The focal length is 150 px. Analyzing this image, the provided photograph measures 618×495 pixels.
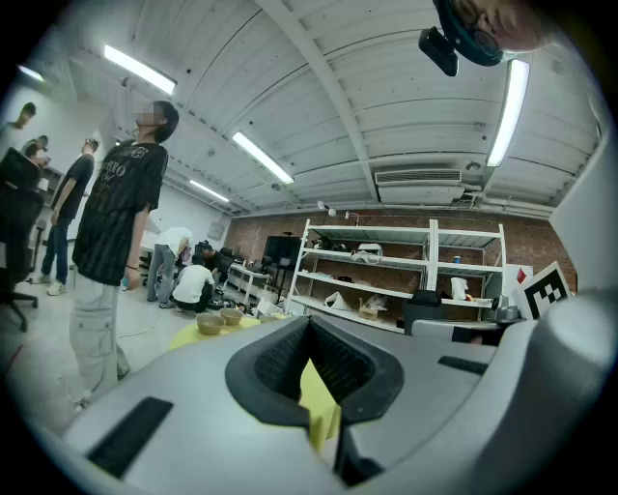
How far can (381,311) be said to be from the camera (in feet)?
7.243

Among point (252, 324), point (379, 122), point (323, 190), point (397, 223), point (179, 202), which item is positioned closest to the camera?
point (252, 324)

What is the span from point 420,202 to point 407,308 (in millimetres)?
2031

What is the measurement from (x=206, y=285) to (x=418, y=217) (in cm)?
382.7

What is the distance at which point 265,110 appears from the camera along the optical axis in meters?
1.562

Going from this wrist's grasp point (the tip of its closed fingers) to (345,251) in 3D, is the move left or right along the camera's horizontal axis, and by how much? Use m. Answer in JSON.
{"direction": "right", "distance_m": 0.571}

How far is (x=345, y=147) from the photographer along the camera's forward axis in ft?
6.548

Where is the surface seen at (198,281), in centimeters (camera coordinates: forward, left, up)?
(178.5, 159.0, -54.3)

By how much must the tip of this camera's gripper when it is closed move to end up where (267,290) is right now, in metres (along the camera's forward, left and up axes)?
(3.348, 1.018, -1.093)

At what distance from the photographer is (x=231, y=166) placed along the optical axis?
3.000m

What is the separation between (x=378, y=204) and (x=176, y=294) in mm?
3789

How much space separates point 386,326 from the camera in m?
1.590

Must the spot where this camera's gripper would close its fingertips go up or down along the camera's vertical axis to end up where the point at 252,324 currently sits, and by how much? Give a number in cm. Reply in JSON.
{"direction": "down", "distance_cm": 34.5}

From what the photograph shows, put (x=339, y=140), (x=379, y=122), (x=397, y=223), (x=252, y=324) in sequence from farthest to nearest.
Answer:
(x=397, y=223) → (x=339, y=140) → (x=379, y=122) → (x=252, y=324)

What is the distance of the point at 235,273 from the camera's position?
14.717 feet

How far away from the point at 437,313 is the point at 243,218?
6.082 metres

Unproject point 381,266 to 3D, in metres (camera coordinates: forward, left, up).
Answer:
(2.453, -1.310, -0.398)

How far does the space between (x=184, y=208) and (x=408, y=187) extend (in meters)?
6.440

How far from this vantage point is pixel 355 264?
2725 mm

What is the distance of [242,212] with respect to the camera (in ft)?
18.002

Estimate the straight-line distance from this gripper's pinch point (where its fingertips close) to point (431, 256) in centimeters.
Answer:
214.7

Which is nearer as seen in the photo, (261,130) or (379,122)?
(379,122)

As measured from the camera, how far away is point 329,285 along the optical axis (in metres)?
2.837

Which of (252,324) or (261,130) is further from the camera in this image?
(261,130)

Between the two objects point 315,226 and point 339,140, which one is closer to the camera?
point 339,140

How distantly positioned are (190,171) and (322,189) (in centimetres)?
366.0

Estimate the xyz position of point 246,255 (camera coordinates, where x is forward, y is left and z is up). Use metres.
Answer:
(4.608, 2.049, -0.381)
